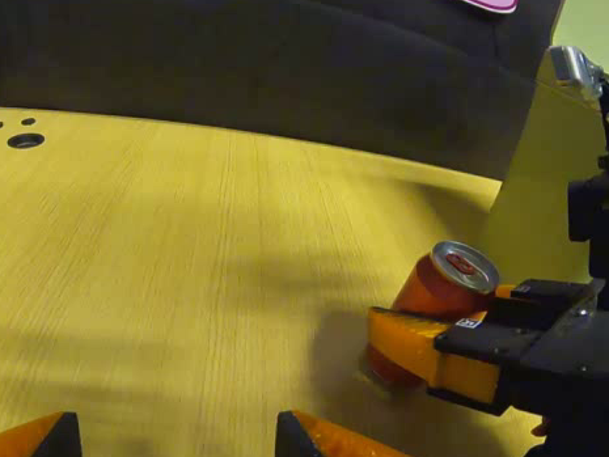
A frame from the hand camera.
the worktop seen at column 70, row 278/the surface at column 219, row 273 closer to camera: worktop seen at column 70, row 278
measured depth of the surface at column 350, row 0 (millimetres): 474
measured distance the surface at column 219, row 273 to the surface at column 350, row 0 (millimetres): 421
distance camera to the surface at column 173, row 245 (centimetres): 37.5
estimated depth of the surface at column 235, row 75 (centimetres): 54.2
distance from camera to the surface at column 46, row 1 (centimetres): 39.7
